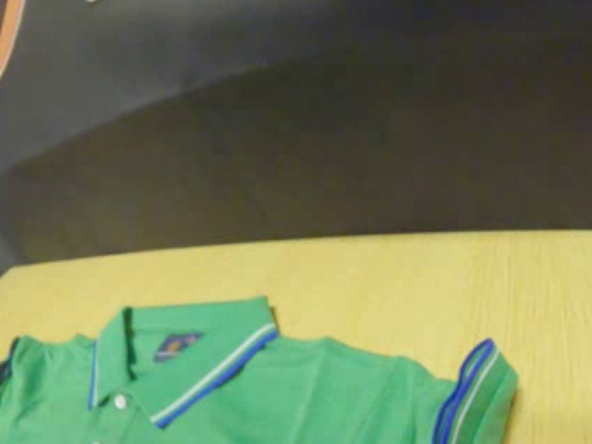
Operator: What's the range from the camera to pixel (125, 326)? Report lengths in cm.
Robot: It's about 35.2 cm away.
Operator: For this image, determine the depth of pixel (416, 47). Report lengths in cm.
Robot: Around 26.3 cm.
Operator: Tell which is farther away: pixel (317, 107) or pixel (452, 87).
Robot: Pixel (317, 107) is further away.
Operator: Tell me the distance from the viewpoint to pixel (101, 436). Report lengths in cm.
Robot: 24.3 cm.
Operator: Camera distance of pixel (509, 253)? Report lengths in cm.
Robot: Approximately 28.4 cm.
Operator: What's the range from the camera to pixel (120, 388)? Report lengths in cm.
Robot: Estimated at 27.6 cm.
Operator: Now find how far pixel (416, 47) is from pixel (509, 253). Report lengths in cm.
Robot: About 17.3 cm apart.
